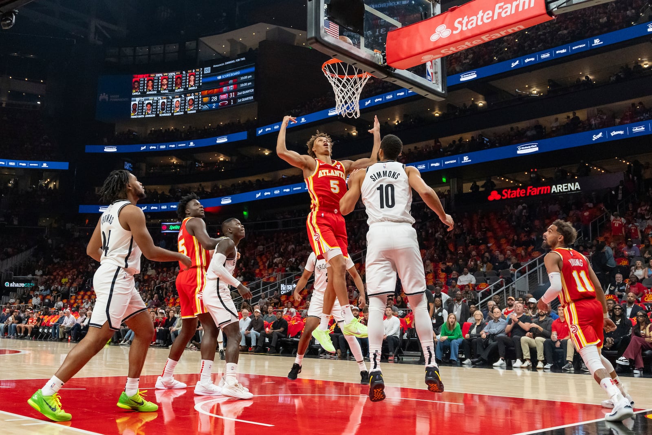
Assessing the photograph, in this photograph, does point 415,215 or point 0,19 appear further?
point 415,215

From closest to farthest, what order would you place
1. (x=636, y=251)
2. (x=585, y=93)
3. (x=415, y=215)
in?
1. (x=636, y=251)
2. (x=585, y=93)
3. (x=415, y=215)

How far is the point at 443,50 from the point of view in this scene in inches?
286

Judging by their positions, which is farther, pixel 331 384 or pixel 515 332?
pixel 515 332

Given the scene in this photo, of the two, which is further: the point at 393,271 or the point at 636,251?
the point at 636,251

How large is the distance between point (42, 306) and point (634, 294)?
24864 mm

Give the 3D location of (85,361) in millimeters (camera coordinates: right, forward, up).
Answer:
(-1722, 3889, -1029)

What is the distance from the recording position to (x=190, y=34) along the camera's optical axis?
3378cm

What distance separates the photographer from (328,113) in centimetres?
2502

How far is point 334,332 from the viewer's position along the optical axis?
1334 cm

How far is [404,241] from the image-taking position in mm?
4340

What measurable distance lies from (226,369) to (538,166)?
18081 millimetres

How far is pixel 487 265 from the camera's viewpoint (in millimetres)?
16672

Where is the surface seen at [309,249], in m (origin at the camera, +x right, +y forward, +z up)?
(-0.76, 24.36, -1.42)

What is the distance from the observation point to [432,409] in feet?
14.6

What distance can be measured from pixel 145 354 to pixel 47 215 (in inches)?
1271

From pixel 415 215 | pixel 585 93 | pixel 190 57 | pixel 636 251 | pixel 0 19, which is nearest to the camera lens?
pixel 0 19

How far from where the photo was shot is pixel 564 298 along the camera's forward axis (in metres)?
4.71

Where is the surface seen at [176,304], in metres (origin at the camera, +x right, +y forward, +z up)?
(-5.88, 21.39, -3.42)

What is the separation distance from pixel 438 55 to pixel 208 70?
81.9ft

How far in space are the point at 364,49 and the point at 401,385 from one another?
14.0 feet

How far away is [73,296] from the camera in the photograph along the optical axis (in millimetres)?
25750

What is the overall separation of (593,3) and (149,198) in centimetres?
2862
